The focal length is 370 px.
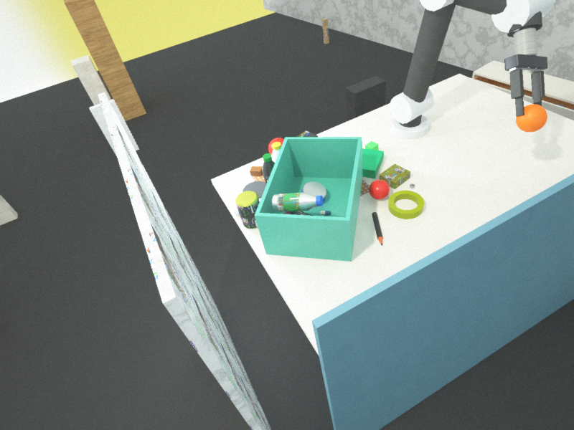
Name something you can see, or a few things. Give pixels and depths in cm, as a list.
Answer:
- box (394, 175): 127.3 cm
- marker (377, 227): 113.9 cm
- bottle (295, 202): 105.1 cm

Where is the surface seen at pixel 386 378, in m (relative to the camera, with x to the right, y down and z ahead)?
(0.298, 0.492, 1.122)

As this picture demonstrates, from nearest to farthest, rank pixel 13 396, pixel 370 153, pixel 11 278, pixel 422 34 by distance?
pixel 422 34, pixel 370 153, pixel 13 396, pixel 11 278

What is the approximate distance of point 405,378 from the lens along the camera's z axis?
121.0 centimetres

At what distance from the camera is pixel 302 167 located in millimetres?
1349

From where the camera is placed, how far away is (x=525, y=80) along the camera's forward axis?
6.820 feet

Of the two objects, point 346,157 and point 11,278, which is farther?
point 11,278

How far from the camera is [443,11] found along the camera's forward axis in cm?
110.4

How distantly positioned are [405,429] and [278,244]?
0.940m

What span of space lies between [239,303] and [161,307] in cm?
42.8

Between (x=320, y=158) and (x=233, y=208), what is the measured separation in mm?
346

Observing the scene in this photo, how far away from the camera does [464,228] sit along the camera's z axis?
1.106m

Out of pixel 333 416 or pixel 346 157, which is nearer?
pixel 333 416

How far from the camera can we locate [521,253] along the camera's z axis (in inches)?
40.49

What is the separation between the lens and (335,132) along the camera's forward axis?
1.566 meters

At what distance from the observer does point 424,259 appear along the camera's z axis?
31.93 inches

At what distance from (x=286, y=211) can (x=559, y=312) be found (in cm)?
140.8

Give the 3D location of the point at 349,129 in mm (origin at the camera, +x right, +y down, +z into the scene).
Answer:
(263, -359, 1568)
